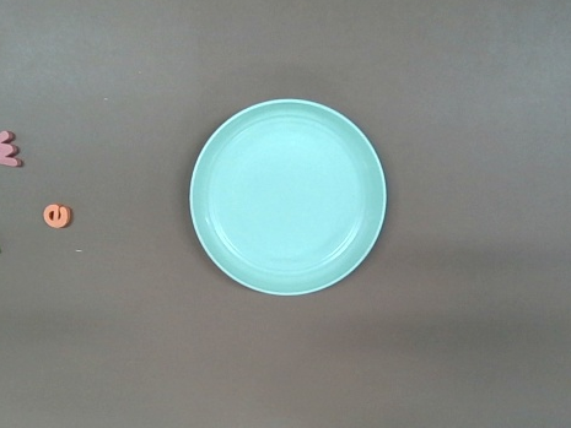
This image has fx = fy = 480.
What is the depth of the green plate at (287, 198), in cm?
48.2
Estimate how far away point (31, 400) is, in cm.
57.2
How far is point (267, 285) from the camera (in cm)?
51.2
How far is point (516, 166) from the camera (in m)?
0.492
